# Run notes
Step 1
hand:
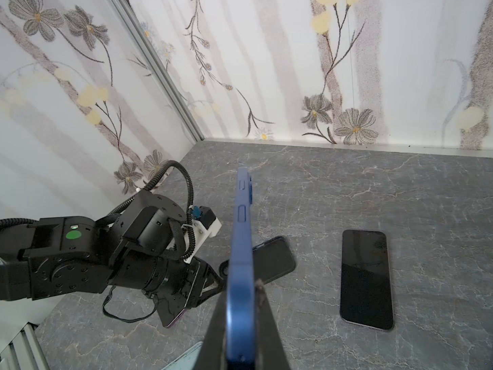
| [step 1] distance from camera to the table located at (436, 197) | 42 centimeters. |
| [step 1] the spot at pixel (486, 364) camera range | 28 centimeters. |
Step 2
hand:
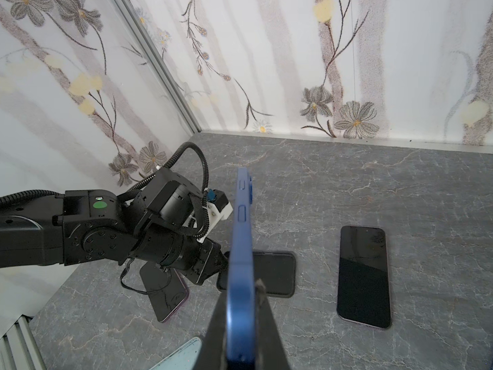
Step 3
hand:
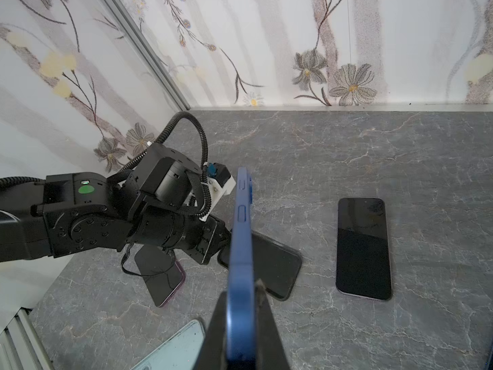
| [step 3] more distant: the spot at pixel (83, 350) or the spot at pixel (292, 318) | The spot at pixel (83, 350). |
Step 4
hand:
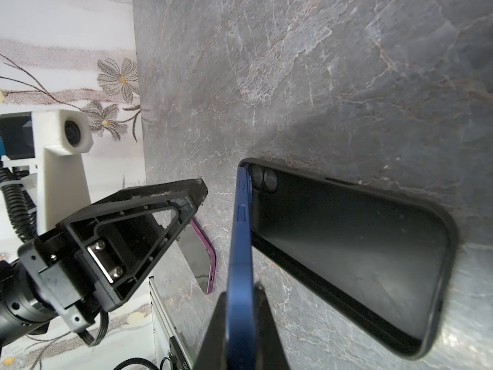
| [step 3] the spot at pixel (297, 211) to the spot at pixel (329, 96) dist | 31 centimeters. |
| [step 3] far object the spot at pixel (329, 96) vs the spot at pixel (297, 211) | The spot at pixel (329, 96). |
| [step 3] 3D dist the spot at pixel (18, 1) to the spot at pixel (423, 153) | 89 centimeters. |
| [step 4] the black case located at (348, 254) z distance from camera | 14 centimeters. |
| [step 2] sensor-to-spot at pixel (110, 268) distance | 59 centimeters. |
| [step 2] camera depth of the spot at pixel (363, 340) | 33 centimeters. |
